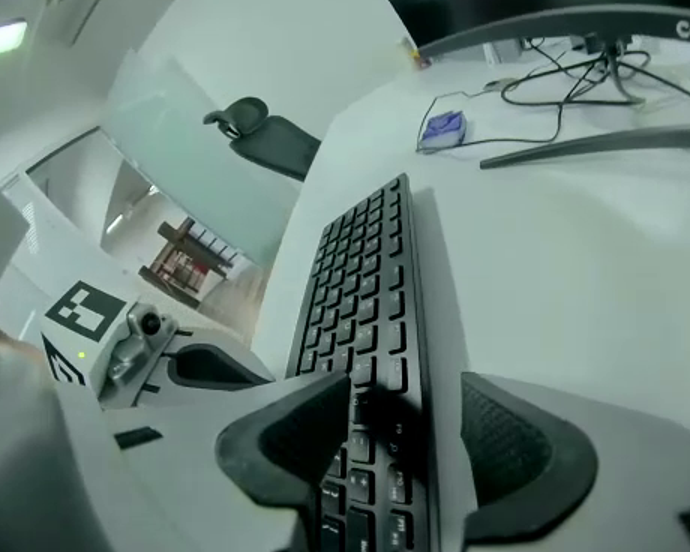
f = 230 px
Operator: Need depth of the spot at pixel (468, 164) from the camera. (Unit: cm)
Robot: 20.0
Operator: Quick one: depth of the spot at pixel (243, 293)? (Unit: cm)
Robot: 282.4
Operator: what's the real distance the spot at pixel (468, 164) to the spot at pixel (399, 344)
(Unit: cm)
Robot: 20.7
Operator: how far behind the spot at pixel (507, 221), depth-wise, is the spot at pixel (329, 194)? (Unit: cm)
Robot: 26.7
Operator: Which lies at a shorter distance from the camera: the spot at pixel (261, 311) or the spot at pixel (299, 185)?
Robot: spot at pixel (261, 311)
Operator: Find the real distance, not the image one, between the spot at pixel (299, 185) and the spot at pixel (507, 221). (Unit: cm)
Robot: 225.7
